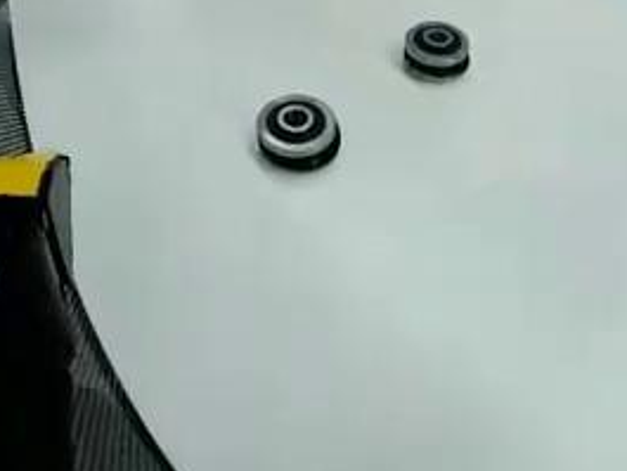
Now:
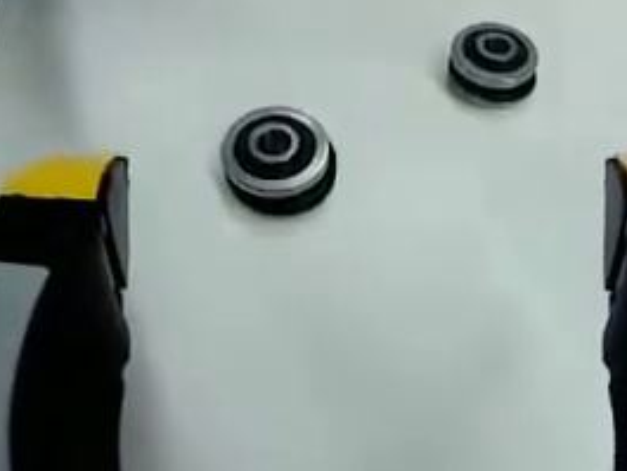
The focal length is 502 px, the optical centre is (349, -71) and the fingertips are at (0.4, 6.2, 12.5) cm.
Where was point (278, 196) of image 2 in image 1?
[301, 156]
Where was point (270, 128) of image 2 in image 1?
[292, 109]
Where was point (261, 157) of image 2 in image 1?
[287, 128]
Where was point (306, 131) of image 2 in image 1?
[317, 110]
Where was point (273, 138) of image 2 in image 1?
[295, 115]
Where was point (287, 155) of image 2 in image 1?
[305, 126]
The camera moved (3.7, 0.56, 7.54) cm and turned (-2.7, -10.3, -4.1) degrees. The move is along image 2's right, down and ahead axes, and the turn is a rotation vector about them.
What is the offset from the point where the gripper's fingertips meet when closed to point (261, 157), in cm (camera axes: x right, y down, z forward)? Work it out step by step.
In image 1: (287, 128)
Lens distortion: noticeable, but triangulation still works here
Corrected for the turn = (287, 128) rotated by (2.7, 10.3, 4.1) degrees = (365, 98)
Shift in x = 365 − 261 = 104 px
Pixels from centre = 365 − 349 = 16 px
Depth = (focal length × move right − pixels from centre × move ahead) ÷ shift = (502 × 3.7 − 16 × 7.54) ÷ 104 = (1857.4 − 120.64) ÷ 104 = 1736.76 ÷ 104 = 16.7 cm
Right of the camera ≈ -3.2 cm
Down from the camera ≈ 8.3 cm
From the fingertips = (right, down, depth) − fingertips = (-3.2, 8.3, 16.7) − (0.4, 6.2, 12.5) = (-3.6, 2.1, 4.2) cm
Would the fingertips close on that exact spot? no
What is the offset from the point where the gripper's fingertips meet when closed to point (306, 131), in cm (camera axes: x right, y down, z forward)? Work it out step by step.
In image 1: (317, 110)
Lens distortion: small
Corrected for the turn = (317, 110) rotated by (2.7, 10.3, 4.1) degrees = (395, 85)
Shift in x = 395 − 306 = 89 px
Pixels from centre = 395 − 349 = 46 px
Depth = (focal length × move right − pixels from centre × move ahead) ÷ shift = (502 × 3.7 − 46 × 7.54) ÷ 89 = (1857.4 − 346.84) ÷ 89 = 1510.56 ÷ 89 = 17.0 cm
Right of the camera ≈ -1.6 cm
Down from the camera ≈ 7.3 cm
From the fingertips = (right, down, depth) − fingertips = (-1.6, 7.3, 17.0) − (0.4, 6.2, 12.5) = (-2.0, 1.1, 4.5) cm
Would the fingertips close on that exact spot? no
